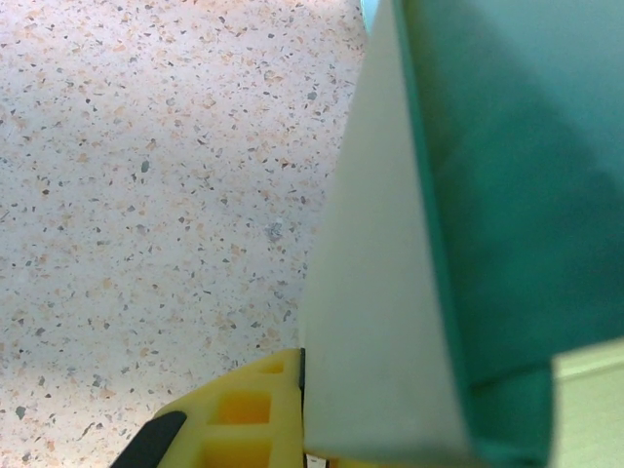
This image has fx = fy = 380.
The camera is separated from the surface at column 210, row 17 by 19.0cm.
Measured point to point, the surface at column 38, row 449 and the surface at column 291, row 238 are 12.3cm apart.
A straight line from the surface at column 210, row 17 to the surface at column 76, row 188 would be 10.6cm long.
